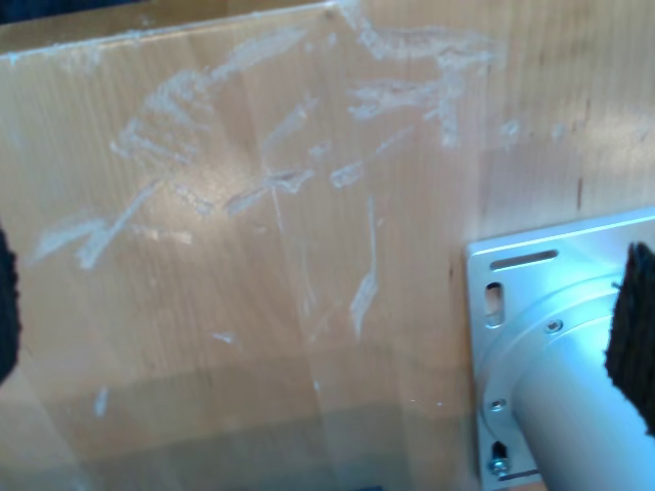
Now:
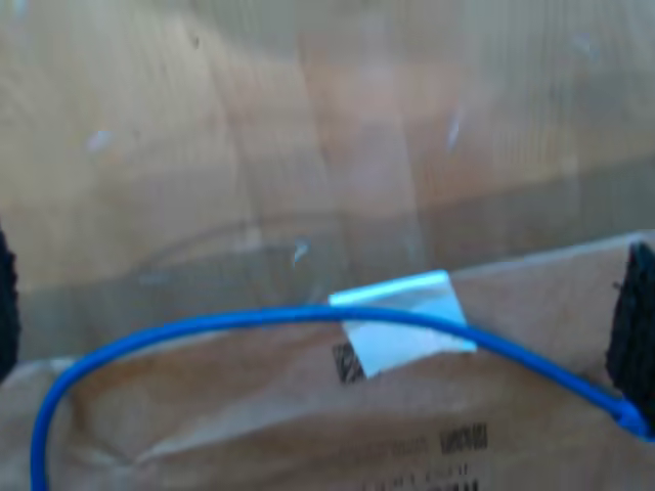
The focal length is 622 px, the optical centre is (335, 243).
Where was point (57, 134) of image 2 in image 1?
out of view
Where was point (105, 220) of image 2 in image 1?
out of view
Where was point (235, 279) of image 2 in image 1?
out of view
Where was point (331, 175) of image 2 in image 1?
out of view
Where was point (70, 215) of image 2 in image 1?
out of view
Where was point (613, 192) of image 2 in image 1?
[266, 444]
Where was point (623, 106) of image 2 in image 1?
[262, 384]
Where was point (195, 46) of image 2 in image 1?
out of view
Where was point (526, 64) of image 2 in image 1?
[151, 355]
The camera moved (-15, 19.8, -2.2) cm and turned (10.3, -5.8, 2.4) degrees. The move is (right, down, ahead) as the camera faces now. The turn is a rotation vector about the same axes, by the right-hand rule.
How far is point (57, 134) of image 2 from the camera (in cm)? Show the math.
Same point in image 1: out of view, so can't triangulate
Estimated depth ≈ 31.4 cm
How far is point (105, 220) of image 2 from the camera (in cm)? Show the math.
Same point in image 1: out of view, so can't triangulate
Estimated depth ≈ 33.3 cm
